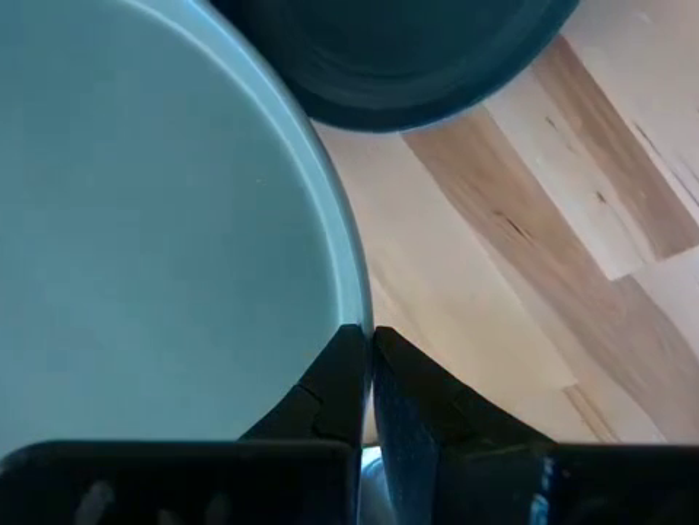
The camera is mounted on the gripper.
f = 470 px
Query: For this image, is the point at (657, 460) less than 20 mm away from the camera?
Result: No.
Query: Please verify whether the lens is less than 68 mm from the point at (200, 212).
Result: No.
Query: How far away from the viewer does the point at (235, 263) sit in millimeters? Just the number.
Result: 128
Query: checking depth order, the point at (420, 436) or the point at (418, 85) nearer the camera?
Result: point at (420, 436)
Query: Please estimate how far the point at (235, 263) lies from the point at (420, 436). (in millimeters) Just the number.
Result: 77
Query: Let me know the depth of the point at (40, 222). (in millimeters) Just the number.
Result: 135
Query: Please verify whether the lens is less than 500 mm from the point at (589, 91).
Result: Yes.
